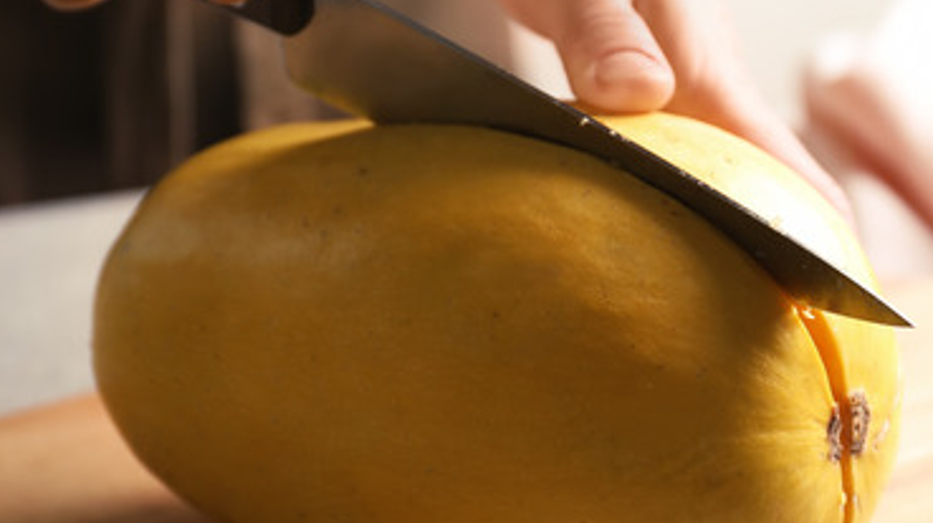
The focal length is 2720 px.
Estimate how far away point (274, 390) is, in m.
0.71
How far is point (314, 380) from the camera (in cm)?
70.3
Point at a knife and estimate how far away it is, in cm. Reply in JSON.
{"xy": [451, 87], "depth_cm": 74.6}
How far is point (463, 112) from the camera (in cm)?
74.9
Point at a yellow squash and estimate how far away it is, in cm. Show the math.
Position in the image: (504, 382)
Edge pixels: (102, 284), (883, 473)
Span in the image = sqrt((883 - 102)**2 + (473 - 284)**2) = 804 px
Physical span ~ 20.4 cm
Distance from the camera = focal length * physical span / span in the image = 2720 * 20.4 / 804 = 69.0 cm
